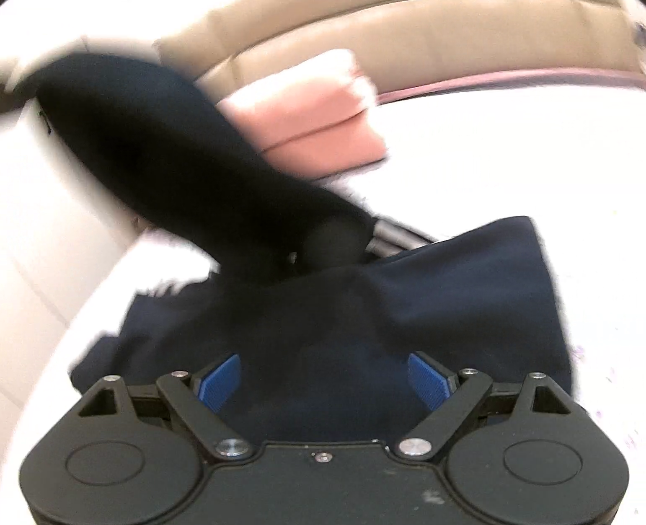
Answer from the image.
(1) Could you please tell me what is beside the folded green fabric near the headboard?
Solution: The folded fabric near the headboard is actually pink, not green.
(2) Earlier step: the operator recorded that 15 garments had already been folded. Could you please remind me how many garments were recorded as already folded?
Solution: 15 garments
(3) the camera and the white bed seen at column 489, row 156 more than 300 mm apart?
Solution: Yes
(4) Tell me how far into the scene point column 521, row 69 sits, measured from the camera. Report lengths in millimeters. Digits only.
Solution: 757
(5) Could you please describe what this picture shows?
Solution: A gripper with blue pads faces a dark navy cloth on a white bed, with a blurry black object above the cloth, a folded pink fabric item behind it and a beige headboard in the background.
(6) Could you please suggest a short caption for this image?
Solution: A gripper facing dark fabric laid on a bed.
